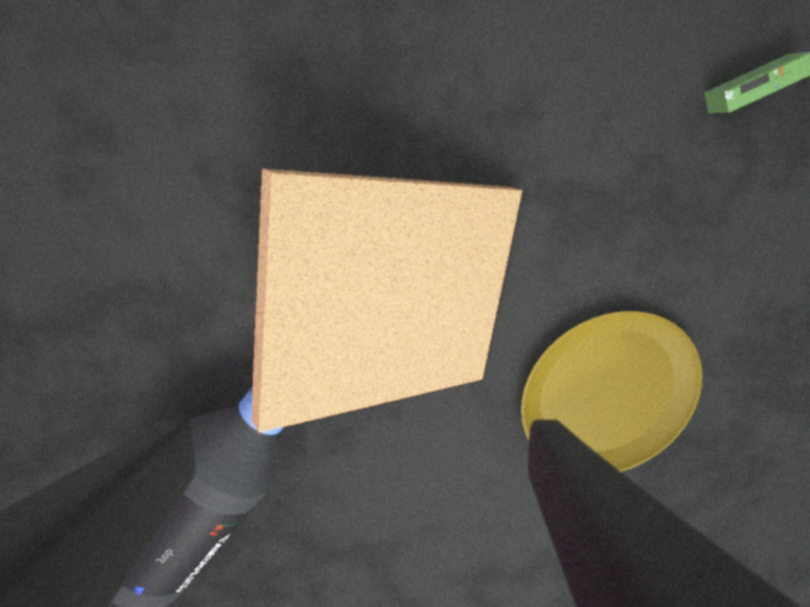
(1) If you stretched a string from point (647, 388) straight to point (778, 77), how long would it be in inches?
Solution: 8.3 inches
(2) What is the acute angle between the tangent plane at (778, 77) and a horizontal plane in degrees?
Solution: 0°
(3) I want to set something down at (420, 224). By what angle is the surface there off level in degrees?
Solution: 29°
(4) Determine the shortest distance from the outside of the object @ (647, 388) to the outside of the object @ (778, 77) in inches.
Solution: 5.0 inches
